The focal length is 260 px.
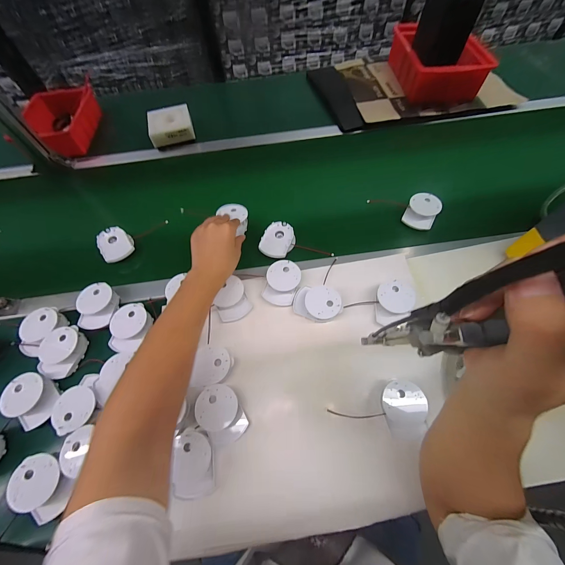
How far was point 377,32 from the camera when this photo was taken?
1699 mm

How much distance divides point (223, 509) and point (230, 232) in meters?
0.393

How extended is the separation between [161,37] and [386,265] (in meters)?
2.029

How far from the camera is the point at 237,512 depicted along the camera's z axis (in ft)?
1.136

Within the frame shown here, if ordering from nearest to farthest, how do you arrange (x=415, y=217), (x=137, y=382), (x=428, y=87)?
(x=137, y=382)
(x=415, y=217)
(x=428, y=87)

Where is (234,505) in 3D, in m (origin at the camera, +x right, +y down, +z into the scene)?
(-0.065, 0.302, 0.349)

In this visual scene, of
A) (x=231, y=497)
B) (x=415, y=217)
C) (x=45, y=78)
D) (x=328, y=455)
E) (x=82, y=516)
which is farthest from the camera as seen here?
(x=45, y=78)

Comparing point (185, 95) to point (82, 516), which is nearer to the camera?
point (82, 516)

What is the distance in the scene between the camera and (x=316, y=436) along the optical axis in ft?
1.342

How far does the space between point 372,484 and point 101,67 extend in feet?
7.818

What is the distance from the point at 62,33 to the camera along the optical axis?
1.482 metres

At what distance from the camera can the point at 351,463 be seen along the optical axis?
388 millimetres

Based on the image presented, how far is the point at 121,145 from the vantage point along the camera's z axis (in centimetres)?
185.5

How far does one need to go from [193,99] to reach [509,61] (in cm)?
161.6

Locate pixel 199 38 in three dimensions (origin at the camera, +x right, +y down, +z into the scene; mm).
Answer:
(-524, -1542, 1630)

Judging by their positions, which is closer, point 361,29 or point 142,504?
point 142,504

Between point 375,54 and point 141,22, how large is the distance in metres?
1.494

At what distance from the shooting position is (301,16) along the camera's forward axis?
159.2 cm

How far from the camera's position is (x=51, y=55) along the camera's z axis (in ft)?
5.129

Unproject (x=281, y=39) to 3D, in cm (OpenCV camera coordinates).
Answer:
(-0.7, -156.3, 165.7)

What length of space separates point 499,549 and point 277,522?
0.824 feet

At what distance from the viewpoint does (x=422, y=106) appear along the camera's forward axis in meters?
0.736

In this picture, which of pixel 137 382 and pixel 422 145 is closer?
pixel 137 382
